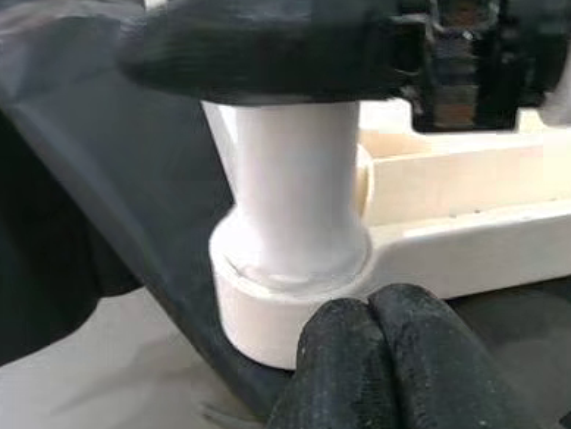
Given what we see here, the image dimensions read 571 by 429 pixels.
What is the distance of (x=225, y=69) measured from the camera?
0.128 m

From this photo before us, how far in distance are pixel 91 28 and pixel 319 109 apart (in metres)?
0.364

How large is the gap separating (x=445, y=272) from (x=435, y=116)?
0.368ft

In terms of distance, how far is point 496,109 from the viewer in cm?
12.4

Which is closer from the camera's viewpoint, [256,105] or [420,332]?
[420,332]

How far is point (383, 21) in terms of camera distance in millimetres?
118

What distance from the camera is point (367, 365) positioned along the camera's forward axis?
70 millimetres

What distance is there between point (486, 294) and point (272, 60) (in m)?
0.164

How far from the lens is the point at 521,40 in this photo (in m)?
0.113

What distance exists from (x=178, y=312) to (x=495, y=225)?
0.430 ft

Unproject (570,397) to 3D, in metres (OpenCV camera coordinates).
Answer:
(0.104, 0.067, 0.205)

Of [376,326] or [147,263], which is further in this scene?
[147,263]

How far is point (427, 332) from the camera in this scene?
7.3 centimetres

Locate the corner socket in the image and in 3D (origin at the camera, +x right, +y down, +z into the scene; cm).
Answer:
(292,298), at (0.3, 2.8, 19.8)

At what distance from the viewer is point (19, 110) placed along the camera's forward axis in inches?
15.17

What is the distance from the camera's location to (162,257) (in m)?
0.267

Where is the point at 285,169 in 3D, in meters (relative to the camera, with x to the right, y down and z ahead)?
(0.001, -0.013, 0.172)

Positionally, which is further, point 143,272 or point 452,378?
point 143,272
